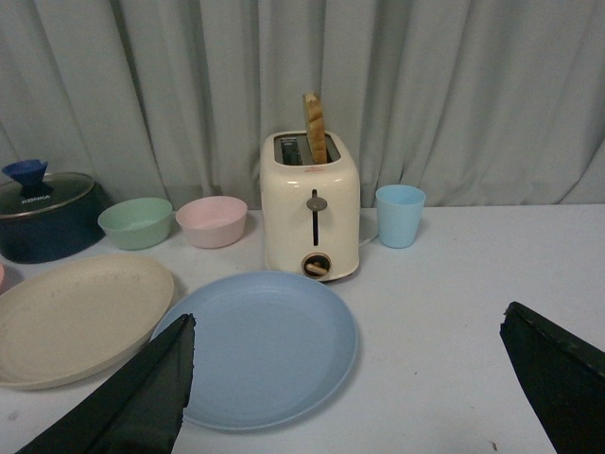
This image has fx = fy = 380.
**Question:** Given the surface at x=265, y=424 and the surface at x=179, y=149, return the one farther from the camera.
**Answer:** The surface at x=179, y=149.

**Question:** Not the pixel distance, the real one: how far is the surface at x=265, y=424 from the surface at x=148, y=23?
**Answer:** 56 cm.

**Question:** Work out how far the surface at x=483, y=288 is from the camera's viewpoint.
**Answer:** 52 cm.

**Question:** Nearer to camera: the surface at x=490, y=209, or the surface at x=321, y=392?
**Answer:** The surface at x=321, y=392.

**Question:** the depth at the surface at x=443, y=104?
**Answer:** 60 cm.

